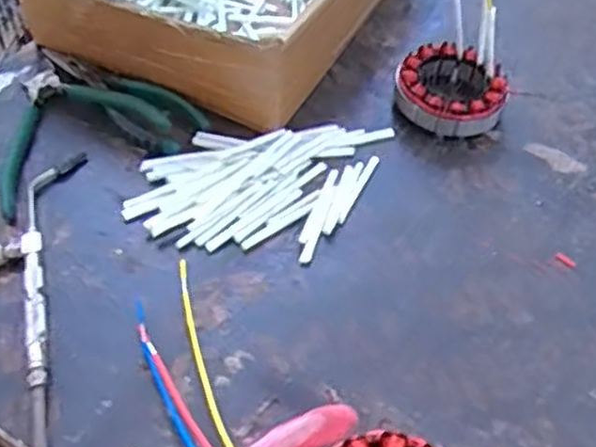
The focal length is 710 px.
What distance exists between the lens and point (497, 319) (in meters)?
0.45

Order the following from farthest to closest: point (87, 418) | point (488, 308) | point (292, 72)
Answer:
1. point (292, 72)
2. point (488, 308)
3. point (87, 418)

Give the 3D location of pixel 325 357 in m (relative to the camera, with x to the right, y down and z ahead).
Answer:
(0.017, 0.078, 0.430)

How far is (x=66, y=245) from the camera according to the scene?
1.546 ft

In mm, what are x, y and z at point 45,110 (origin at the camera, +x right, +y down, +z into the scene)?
(-192, -86, 538)

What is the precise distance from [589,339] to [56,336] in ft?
1.05

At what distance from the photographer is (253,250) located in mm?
474

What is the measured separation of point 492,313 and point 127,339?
224mm

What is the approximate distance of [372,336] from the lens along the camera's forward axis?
440 mm

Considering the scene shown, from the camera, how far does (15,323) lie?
0.43 meters

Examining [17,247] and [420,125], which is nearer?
[17,247]

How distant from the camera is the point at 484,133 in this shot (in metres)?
0.54

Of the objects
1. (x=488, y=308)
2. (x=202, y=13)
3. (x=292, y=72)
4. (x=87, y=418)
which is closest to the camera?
(x=87, y=418)

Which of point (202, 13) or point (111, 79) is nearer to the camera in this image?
point (111, 79)

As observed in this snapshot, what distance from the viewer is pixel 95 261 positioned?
0.46m

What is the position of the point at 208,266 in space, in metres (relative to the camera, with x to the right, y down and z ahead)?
(-0.058, 0.027, 0.465)

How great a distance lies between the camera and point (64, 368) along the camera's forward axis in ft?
1.38

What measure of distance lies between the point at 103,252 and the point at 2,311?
68 millimetres

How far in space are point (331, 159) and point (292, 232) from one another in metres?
0.07

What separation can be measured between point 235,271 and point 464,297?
148 mm

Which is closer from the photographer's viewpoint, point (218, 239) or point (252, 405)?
point (252, 405)

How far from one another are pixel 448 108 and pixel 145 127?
0.748 feet

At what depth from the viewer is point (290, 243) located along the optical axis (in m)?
0.47
